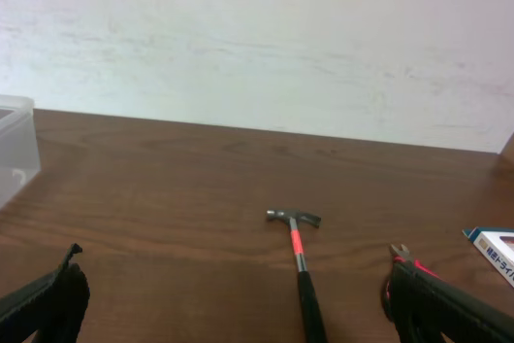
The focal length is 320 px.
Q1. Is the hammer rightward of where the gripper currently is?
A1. yes

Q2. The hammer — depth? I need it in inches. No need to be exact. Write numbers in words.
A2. fifteen inches

